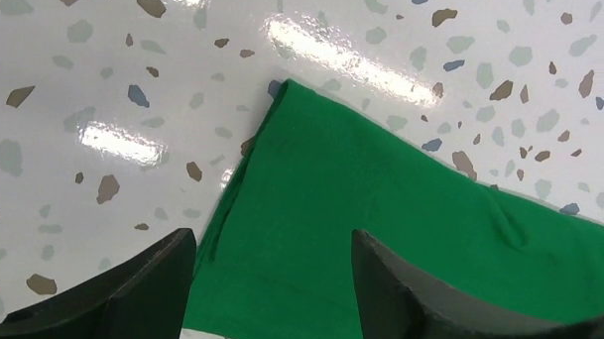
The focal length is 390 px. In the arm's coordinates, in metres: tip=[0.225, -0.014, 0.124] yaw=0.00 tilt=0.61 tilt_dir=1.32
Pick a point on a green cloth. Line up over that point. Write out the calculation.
Green cloth: at (322, 173)
Where the gripper would land: (248, 165)
Gap right in the image ≈ 0.051 m
Gap up in the image ≈ -0.008 m
Image right, in the arm's axes = (cos(yaw), sin(yaw)) = (cos(0.00), sin(0.00)) = (1.000, 0.000)
Image up, in the arm's axes = (-sin(yaw), cos(yaw)) = (0.000, 1.000)
Move = gap right × image right + gap up × image up = 0.051 × (1.000, 0.000) + (-0.008) × (0.000, 1.000) = (0.051, -0.008) m
Target = tip + move = (0.225, -0.014) + (0.051, -0.008) = (0.276, -0.022) m
Length of the move = √(0.051² + (-0.008)²) = 0.052 m
Already lined up (within 0.02 m)? 0.052 ≥ 0.02, so no
